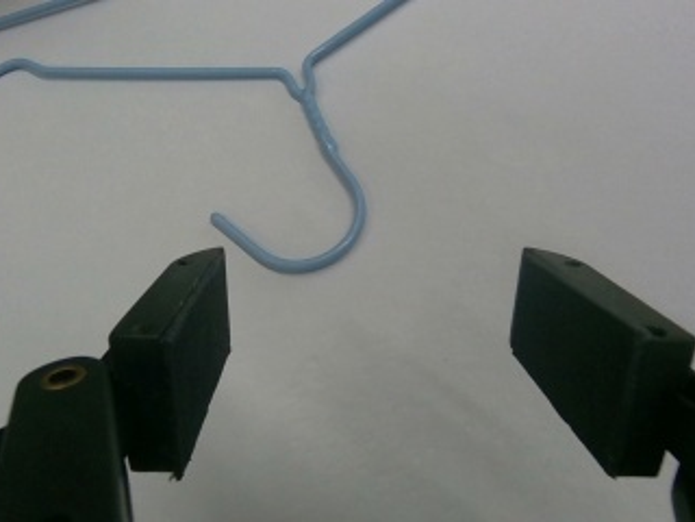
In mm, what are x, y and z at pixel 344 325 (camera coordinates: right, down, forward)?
(-1, 22, 166)

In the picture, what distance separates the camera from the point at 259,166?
7.76 inches

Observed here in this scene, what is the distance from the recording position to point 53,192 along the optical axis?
0.20 meters

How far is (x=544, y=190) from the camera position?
18.2 cm

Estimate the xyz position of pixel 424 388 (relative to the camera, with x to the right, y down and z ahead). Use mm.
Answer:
(25, 42, 155)

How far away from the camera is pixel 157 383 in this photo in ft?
0.22

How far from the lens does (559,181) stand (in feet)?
0.60

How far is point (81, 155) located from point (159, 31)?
0.261ft

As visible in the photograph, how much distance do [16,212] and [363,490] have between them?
18.2cm

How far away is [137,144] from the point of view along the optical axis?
20.7cm

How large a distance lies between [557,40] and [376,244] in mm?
128

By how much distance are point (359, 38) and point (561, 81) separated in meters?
0.09

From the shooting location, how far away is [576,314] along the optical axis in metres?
0.08

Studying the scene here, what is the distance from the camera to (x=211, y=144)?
8.03 inches

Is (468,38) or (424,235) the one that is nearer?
(424,235)

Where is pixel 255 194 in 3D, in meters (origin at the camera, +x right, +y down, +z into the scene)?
(-0.038, -0.027, 0.191)

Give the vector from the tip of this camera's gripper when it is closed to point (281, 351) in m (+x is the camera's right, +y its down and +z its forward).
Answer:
(-0.027, 0.025, 0.052)

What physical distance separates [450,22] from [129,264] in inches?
7.08

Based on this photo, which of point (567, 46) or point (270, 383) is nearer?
point (270, 383)

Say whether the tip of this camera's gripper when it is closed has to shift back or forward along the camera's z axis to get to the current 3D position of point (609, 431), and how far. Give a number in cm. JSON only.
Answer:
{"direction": "back", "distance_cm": 3.8}

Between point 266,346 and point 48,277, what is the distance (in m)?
0.10

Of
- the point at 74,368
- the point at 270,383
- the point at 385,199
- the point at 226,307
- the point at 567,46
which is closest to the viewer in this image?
the point at 74,368

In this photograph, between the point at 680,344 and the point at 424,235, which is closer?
the point at 680,344

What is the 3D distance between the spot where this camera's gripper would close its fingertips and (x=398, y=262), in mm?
64

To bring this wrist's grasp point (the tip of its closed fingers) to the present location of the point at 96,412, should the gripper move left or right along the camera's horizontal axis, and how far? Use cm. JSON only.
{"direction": "left", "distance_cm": 3.6}

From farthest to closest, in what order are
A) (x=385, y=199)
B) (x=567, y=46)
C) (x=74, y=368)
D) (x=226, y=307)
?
(x=567, y=46), (x=385, y=199), (x=226, y=307), (x=74, y=368)

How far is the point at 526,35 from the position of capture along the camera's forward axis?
0.705 feet
